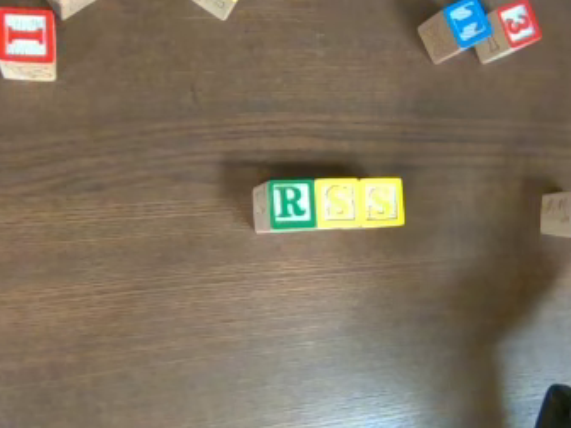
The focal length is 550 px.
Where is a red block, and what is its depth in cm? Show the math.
Position in the image: (26, 41)
Opposite edges: (26, 9), (26, 80)
Size in the image = 80 - 9 = 71 px
Physical size ≈ 3.9 cm
Depth = focal length * physical size / size in the image = 550 * 3.9 / 71 = 30.2 cm
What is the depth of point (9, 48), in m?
0.30
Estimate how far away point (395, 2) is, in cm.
39.8
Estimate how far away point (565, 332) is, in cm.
42.1
